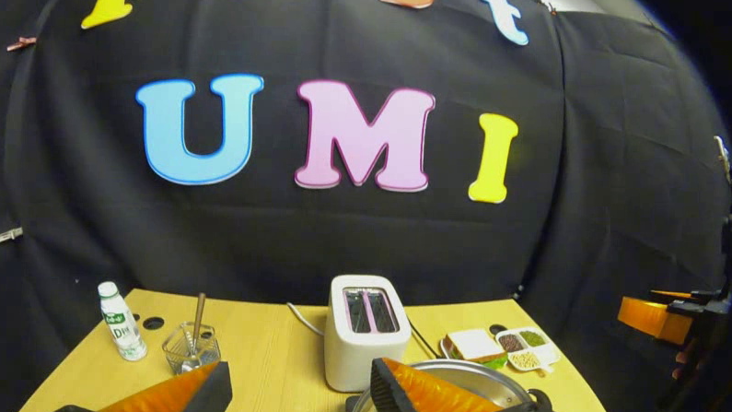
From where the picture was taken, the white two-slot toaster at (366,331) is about forty-two centimetres away.
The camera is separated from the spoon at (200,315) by forty-four centimetres.
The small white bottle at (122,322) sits thirty-five centimetres from the camera.
